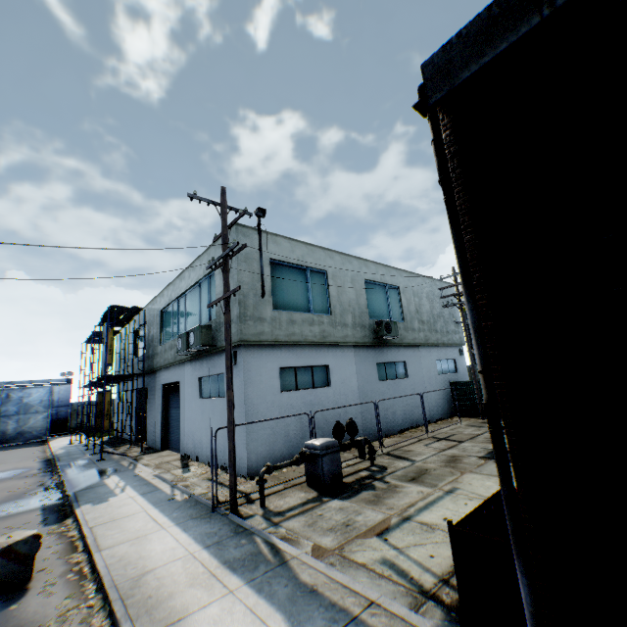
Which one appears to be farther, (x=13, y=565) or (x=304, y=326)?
(x=304, y=326)

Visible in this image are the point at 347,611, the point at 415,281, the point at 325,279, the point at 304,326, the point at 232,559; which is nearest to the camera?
the point at 347,611

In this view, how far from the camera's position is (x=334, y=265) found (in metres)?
16.6

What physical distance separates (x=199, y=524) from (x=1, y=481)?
15.2 m

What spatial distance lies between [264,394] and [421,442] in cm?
797

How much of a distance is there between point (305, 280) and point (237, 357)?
510cm

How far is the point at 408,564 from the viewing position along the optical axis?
5.43 meters

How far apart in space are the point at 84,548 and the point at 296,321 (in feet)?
31.6

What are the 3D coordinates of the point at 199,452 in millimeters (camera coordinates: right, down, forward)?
(-5333, 6477, 14648)

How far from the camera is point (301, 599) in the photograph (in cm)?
482

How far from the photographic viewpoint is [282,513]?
26.5ft

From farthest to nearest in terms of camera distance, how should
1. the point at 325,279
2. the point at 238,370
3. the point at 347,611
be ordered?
the point at 325,279
the point at 238,370
the point at 347,611

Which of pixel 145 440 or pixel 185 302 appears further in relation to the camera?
pixel 145 440

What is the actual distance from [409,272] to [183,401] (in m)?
16.1

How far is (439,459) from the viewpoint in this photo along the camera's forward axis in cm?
1159

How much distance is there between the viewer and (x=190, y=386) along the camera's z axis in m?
16.1

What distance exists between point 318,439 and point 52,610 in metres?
6.94

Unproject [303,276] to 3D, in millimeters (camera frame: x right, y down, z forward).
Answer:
(-501, -1790, 15273)

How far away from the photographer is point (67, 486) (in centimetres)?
1277

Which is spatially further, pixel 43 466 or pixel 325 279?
pixel 43 466

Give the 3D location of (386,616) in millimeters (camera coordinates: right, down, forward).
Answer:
(1003, 4167, 4309)

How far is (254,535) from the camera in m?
7.04

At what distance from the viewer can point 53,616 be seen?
5.25m
